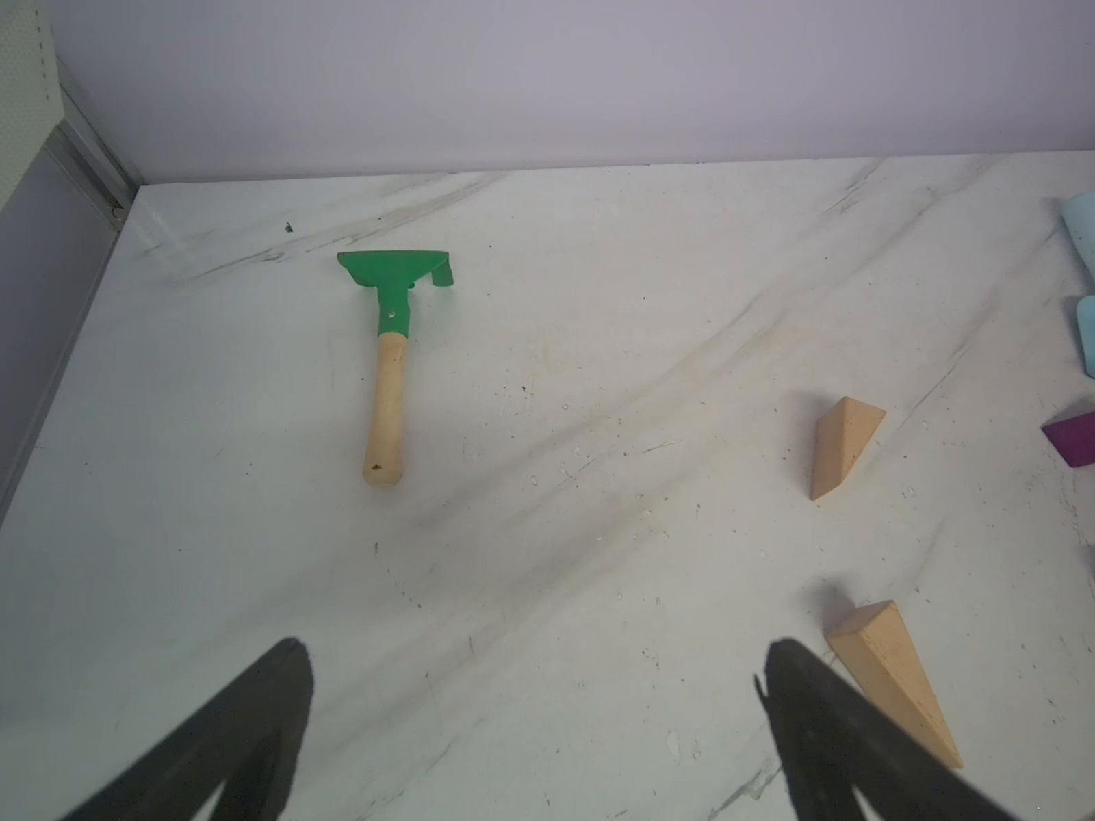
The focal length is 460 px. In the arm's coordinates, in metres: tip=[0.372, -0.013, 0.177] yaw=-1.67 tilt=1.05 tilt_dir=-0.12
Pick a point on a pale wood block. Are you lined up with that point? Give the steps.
Pale wood block: at (870, 642)
Going straight down, the gripper lands at: (528, 700)
Offset right in the picture ≈ 0.164 m
Offset up in the picture ≈ 0.021 m
Picture right, in the arm's axes = (cos(yaw), sin(yaw)) = (cos(-1.67), sin(-1.67)) = (-0.099, -0.995)
Picture up, in the arm's axes = (-sin(yaw), cos(yaw)) = (0.995, -0.099)
Move = offset right · picture right + offset up · picture up = 0.164 · (-0.099, -0.995) + 0.021 · (0.995, -0.099) = (0.005, -0.165) m
New position = tip + move = (0.372, -0.013) + (0.005, -0.165) = (0.377, -0.178) m
Distance to move = √(0.005² + (-0.165)²) = 0.165 m
Lined up (within 0.02 m)? 0.165 ≥ 0.02, so no
